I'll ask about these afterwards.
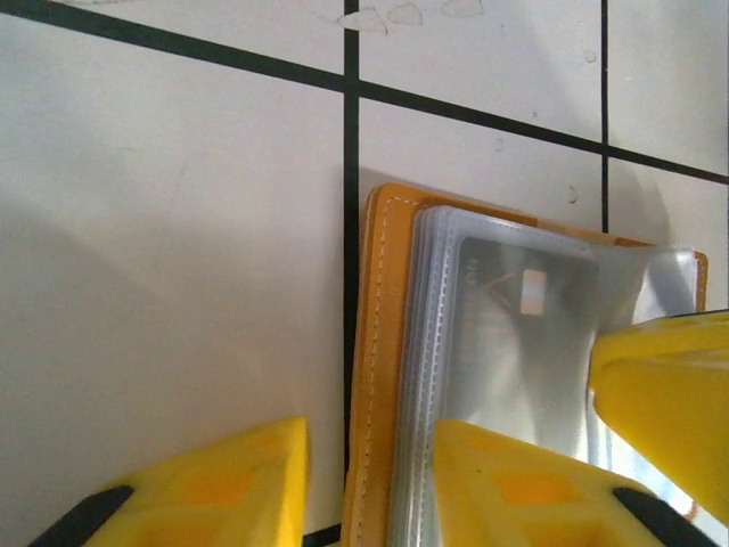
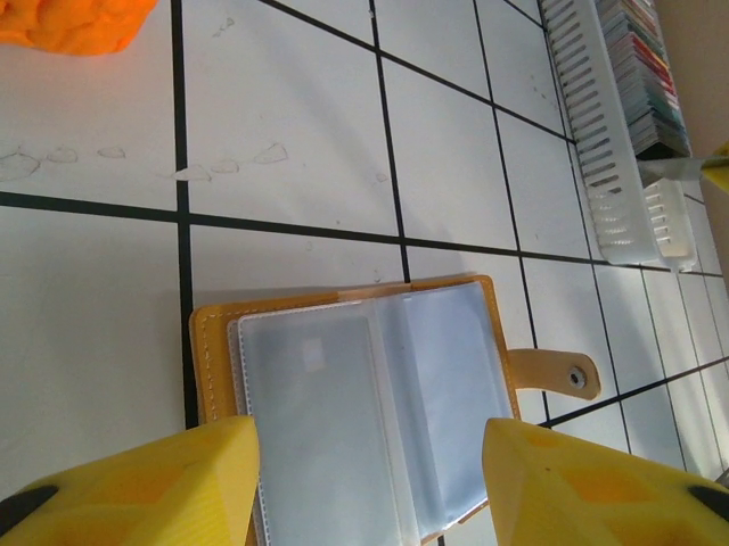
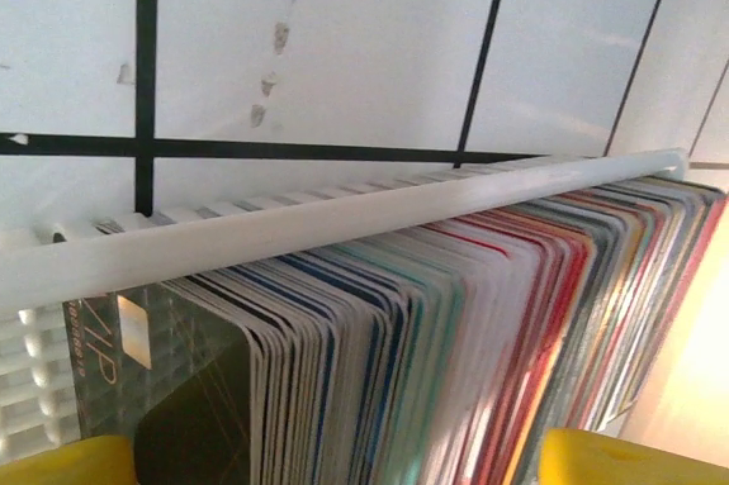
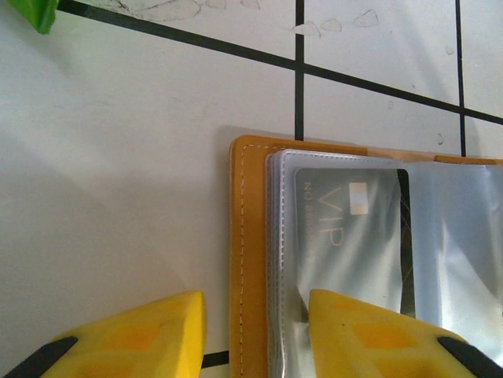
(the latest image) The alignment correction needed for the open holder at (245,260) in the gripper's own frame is 0 centimeters left and 1 centimeter up.
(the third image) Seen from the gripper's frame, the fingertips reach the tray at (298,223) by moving 1 centimeter left, 4 centimeters up and 1 centimeter forward.
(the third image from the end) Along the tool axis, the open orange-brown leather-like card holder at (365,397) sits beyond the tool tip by 6 centimeters.
